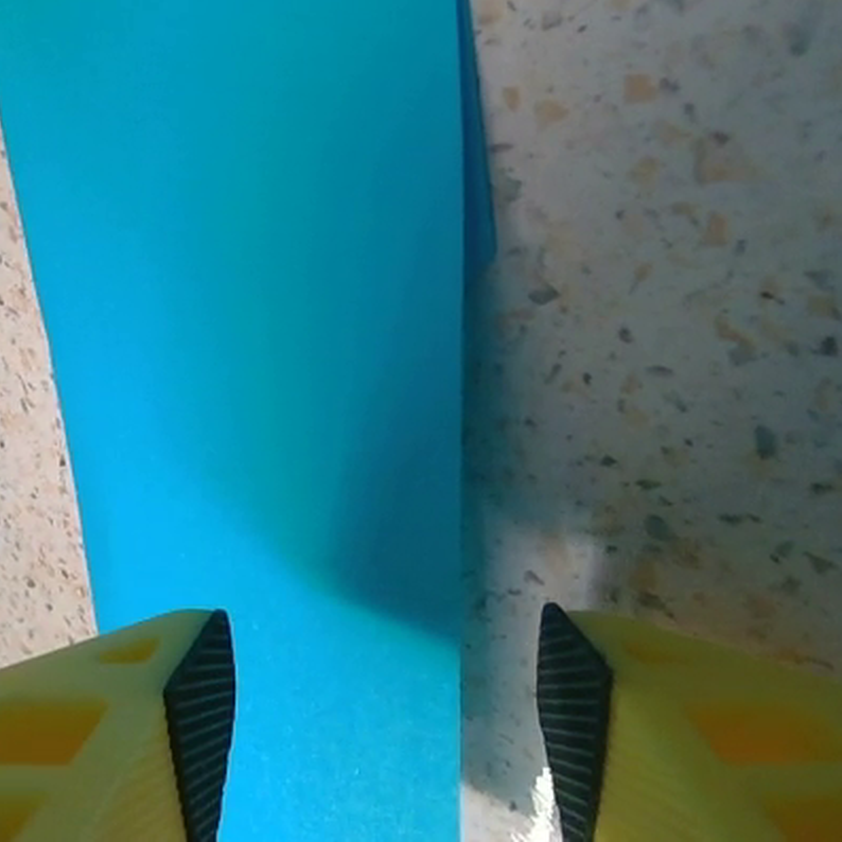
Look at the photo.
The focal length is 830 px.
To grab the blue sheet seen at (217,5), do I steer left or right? left
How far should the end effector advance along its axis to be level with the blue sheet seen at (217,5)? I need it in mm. about 46 millimeters
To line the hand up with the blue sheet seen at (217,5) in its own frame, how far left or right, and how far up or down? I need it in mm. left by 22 millimeters, up by 64 millimeters
